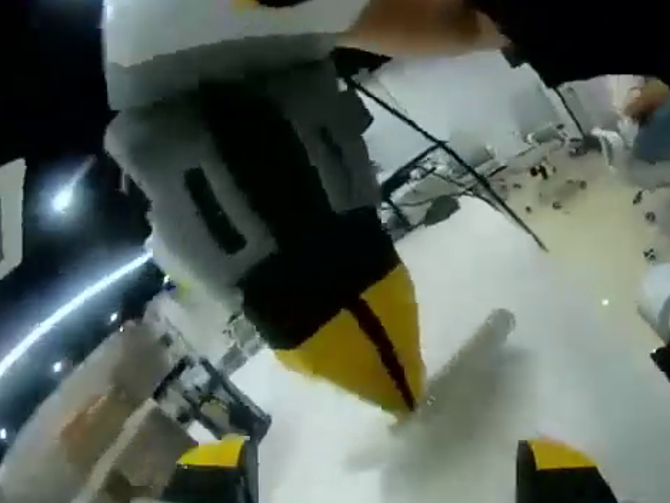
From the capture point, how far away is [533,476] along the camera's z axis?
0.056 meters

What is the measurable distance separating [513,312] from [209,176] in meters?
0.215

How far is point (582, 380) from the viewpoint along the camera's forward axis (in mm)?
102

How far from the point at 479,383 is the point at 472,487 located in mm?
75

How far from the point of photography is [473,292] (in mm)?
268

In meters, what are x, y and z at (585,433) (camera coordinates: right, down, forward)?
(0.106, 0.075, 0.078)

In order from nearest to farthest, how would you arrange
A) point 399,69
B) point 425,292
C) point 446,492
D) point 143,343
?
point 446,492, point 143,343, point 425,292, point 399,69

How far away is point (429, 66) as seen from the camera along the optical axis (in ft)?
11.947

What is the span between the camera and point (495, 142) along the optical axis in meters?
3.658

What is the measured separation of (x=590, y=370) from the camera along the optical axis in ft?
0.333

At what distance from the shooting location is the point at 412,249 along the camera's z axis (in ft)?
1.953

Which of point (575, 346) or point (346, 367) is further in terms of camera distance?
point (575, 346)

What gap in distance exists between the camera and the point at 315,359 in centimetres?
7.7

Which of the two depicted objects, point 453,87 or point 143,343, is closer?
point 143,343

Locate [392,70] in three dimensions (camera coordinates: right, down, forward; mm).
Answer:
(708, -2737, 3885)

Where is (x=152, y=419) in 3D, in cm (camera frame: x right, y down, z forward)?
(-22.2, 17.6, 26.2)

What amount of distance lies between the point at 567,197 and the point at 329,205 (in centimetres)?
280.3

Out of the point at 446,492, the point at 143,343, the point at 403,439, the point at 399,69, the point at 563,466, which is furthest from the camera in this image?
the point at 399,69

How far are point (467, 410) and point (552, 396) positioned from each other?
0.056m

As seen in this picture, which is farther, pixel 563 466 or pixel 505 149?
pixel 505 149

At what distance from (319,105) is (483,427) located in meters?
0.173

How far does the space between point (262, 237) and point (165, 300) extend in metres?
5.410

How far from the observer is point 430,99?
12.633 ft
